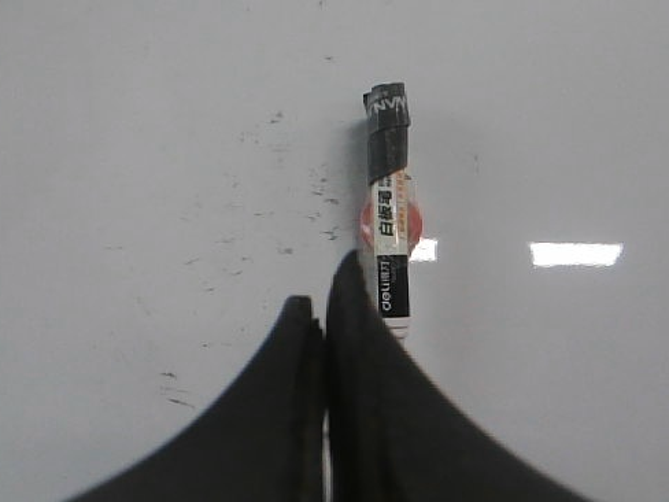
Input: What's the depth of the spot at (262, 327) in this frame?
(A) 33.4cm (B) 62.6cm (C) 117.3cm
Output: (A)
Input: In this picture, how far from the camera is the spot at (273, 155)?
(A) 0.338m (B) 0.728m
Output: (A)
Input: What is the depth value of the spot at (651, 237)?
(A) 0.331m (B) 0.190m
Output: (A)
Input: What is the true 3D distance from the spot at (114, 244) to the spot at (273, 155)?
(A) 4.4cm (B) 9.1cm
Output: (B)
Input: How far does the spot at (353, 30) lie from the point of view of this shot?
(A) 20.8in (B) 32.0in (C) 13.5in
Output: (C)
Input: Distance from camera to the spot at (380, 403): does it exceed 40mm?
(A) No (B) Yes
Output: (B)
